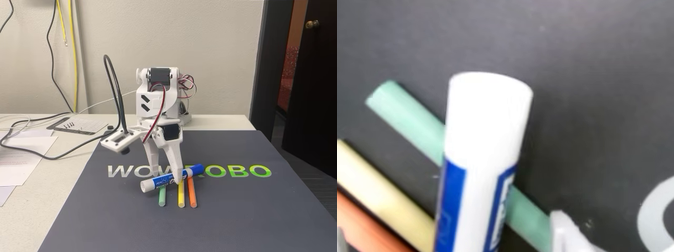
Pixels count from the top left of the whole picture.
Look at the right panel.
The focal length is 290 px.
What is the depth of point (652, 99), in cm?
8.1
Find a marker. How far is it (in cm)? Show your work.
Location: (480, 152)
Edges: (441, 177), (512, 183)
Span in the image = √((512 - 441)² + (183 - 177)²) = 71 px
Actual span ≈ 1.6 cm
Depth = focal length · actual span / span in the image = 290 · 1.6 / 71 = 6.5 cm
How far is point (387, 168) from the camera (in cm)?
9.8
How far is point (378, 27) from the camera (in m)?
0.085
